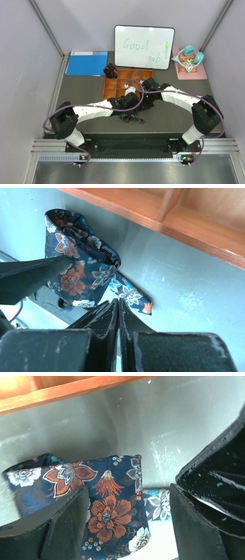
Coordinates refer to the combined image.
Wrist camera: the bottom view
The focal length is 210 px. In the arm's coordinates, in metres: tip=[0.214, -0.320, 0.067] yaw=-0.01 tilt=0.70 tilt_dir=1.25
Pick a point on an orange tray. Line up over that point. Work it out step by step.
Orange tray: pixel (86, 382)
Spot straight below the gripper: (128, 489)
Offset right in the image ≈ -0.025 m
Offset up in the image ≈ 0.074 m
Image right, in the arm's axes = (cos(yaw), sin(yaw)) = (cos(-0.01), sin(-0.01)) = (1.000, -0.010)
Image up, in the arm's axes = (-sin(yaw), cos(yaw)) = (0.010, 1.000)
Move = offset right · image right + offset up · image up = -0.025 · (1.000, -0.010) + 0.074 · (0.010, 1.000) = (-0.024, 0.074) m
New position = tip + move = (0.214, -0.320) + (-0.024, 0.074) = (0.190, -0.246) m
Length of the move = √((-0.024)² + 0.074²) = 0.078 m
Lined up before the move (within 0.02 m)? 0.078 ≥ 0.02, so no
